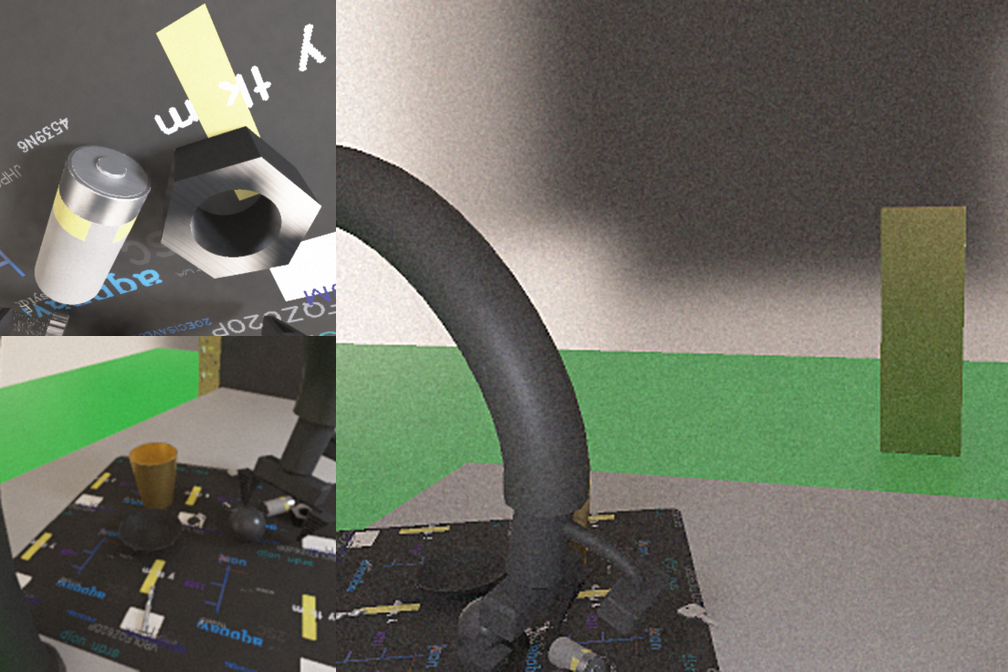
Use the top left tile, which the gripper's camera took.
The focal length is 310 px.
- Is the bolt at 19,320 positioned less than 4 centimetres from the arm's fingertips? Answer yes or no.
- No.
